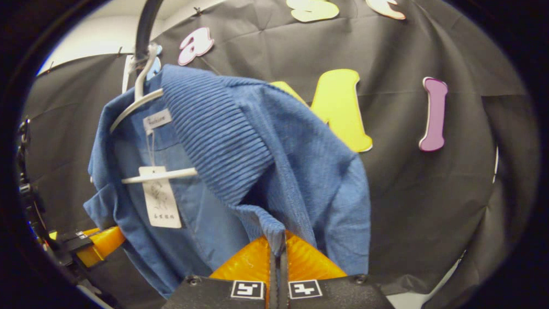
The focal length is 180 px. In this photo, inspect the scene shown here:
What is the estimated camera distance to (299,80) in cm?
52.9

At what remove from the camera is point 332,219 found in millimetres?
114

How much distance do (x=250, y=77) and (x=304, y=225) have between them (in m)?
0.609

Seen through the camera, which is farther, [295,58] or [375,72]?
[295,58]

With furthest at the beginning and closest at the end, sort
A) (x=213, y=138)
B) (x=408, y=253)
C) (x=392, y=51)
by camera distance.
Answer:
(x=408, y=253) → (x=392, y=51) → (x=213, y=138)

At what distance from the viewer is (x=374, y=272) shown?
57.8 centimetres

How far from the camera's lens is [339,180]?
0.115 meters

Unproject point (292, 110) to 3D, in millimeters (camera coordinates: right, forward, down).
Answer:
(12, 118, -35)

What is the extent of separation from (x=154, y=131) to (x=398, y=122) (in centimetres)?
60.2

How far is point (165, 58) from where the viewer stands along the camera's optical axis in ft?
2.207

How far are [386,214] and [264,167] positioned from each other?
1.998ft

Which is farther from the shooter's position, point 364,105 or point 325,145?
point 364,105

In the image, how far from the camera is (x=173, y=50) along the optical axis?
662mm

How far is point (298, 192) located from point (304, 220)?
25 millimetres

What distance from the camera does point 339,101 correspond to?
49.2 cm

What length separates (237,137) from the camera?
0.111 m

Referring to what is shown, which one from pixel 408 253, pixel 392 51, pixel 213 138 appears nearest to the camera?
pixel 213 138

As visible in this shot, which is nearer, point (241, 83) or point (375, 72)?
point (241, 83)

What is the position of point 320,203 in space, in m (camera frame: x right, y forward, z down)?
(0.033, 0.116, 0.039)

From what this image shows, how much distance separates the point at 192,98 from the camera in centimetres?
10.6

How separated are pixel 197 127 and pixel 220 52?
0.715 meters

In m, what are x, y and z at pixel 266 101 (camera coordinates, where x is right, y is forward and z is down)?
(-0.006, 0.122, -0.043)
